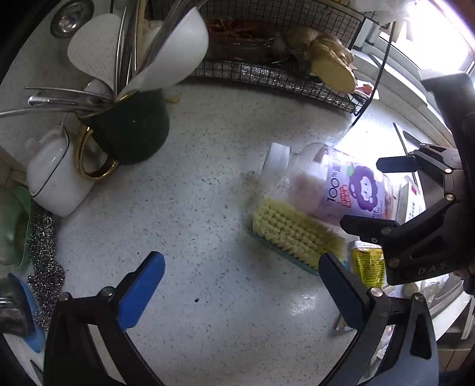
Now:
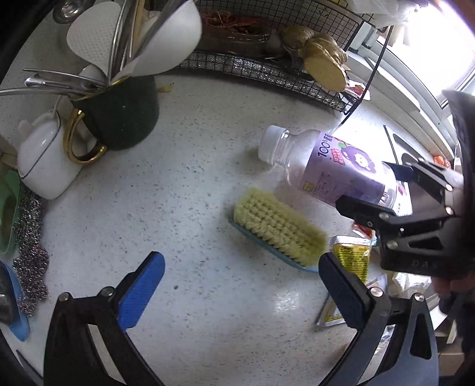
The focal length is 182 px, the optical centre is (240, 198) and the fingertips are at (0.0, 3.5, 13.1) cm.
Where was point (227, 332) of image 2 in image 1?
[248, 341]
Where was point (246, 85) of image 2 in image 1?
[255, 91]
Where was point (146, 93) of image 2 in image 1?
[155, 106]
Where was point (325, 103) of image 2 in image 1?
[335, 105]
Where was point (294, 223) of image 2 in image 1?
[313, 232]
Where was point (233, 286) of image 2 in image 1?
[254, 297]
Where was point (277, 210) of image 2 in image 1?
[295, 220]
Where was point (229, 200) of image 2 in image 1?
[246, 212]
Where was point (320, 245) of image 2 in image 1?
[338, 251]
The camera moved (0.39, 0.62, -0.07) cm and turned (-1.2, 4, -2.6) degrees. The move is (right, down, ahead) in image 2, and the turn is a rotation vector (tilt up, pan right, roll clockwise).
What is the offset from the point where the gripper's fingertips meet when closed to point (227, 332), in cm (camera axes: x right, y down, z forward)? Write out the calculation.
Same point in image 1: (248, 341)
Lens distortion: too large to triangulate
Depth by eye ≈ 12.4 cm
Right of the camera ≈ -1.1 cm
Down from the camera ≈ 11.4 cm
Offset = (right, down, depth) − fingertips = (-1.1, 11.4, 12.4) − (0.0, 3.5, 13.1) = (-1.1, 7.9, -0.7) cm
If I closed now, would that point be between the fingertips? no
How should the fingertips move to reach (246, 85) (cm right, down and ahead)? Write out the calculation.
Same point in image 1: (255, 91)
Lens distortion: too large to triangulate
Depth by eye ≈ 22.0 cm
Right of the camera ≈ 0.9 cm
Down from the camera ≈ -16.0 cm
Offset = (right, down, depth) − fingertips = (0.9, -16.0, 22.0) − (0.0, 3.5, 13.1) = (0.9, -19.5, 8.9) cm
If I closed now, would that point be between the fingertips? no
